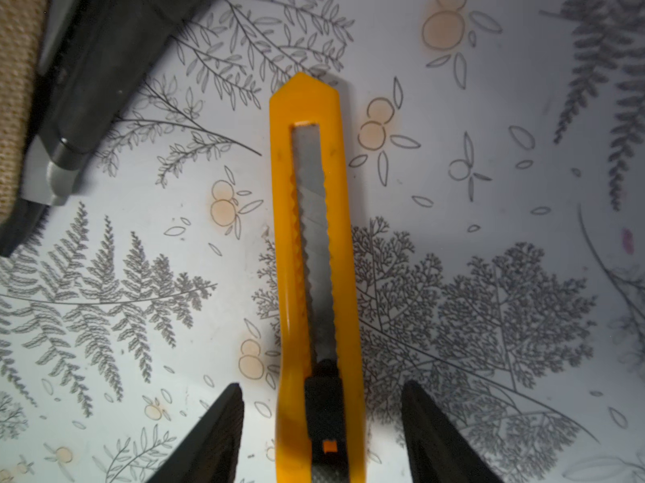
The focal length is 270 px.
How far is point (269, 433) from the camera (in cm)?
11.4
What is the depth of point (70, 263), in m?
0.116
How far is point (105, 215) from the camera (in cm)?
11.1
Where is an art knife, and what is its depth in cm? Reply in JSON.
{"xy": [319, 413], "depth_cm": 9.3}
